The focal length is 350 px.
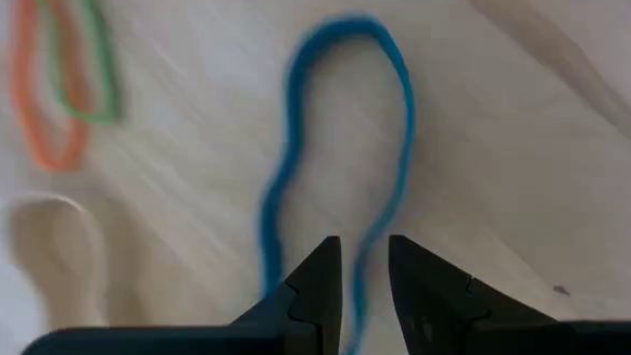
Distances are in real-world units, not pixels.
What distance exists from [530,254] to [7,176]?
219 millimetres

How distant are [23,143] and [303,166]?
131 mm

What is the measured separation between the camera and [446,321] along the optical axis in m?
0.063

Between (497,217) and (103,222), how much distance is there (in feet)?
0.511

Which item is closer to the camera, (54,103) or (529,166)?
(529,166)

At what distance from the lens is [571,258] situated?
0.348 ft

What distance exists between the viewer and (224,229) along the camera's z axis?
13.8 centimetres

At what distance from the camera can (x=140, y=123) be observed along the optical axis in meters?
0.145

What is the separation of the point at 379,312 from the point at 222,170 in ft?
0.257

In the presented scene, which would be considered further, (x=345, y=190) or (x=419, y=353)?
(x=345, y=190)

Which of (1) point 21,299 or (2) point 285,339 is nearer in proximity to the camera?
(2) point 285,339

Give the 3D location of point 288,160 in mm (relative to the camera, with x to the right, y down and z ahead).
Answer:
(-10, -6, 129)

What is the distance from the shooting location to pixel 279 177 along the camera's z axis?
130mm

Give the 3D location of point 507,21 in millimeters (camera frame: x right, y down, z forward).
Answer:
(60, -49, 108)

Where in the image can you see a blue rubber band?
(338, 115)

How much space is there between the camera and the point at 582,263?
0.345 feet

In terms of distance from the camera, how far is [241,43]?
132 millimetres

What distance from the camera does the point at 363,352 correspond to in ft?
0.411
